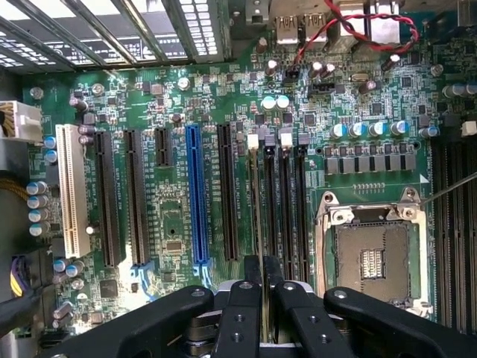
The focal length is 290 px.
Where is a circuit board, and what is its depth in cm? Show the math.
Position in the image: (219, 98)
Opposite edges: (87, 199), (427, 141)
Apparent size = √((427 − 87)² + (199 − 141)²) = 345 px
Real size ≈ 23.8 cm
Distance = focal length × real size / apparent size = 290 × 23.8 / 345 = 20.0 cm
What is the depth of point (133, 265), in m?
0.193
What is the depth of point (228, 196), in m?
0.194
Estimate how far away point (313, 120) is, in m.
0.198
